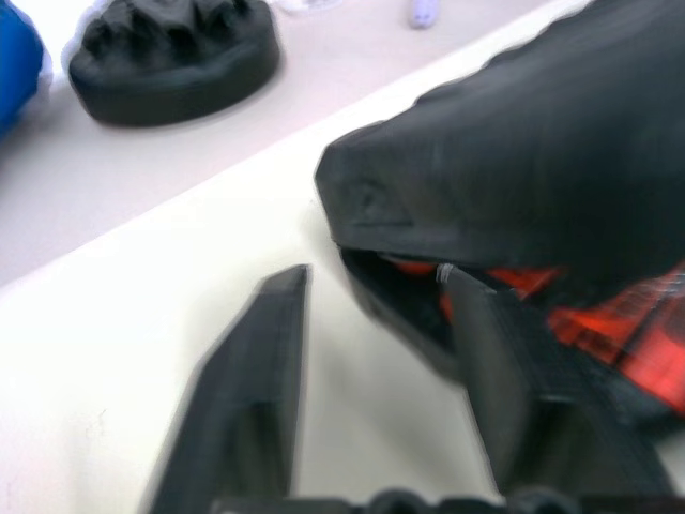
- Is pixel <91, 435> nearer to the point the photo was taken from than pixel <173, 19>? (Y/N)
- Y
- What depth does the camera see pixel <585, 174> at? Reply in plain English.
- Approximately 8.5 cm.
- What's the range from the camera to pixel <664, 373>? Reply in plain English.
- I'd say 12.2 cm.
- Taking 3 cm as the threshold, is pixel <602, 105> beyond it from the camera? (Y/N)
- Y
- Using depth, how far is pixel <602, 105> from pixel <664, 373>? Reply in plain English.
- I'd say 8.7 cm.
- Compute the depth of pixel <396, 198> in camera coordinates. Reply in plain English.
- 12.6 cm.
- Not the pixel distance, the real one: how far is pixel <173, 19> from pixel <585, 174>? Reply in plain English.
- About 33.3 cm.
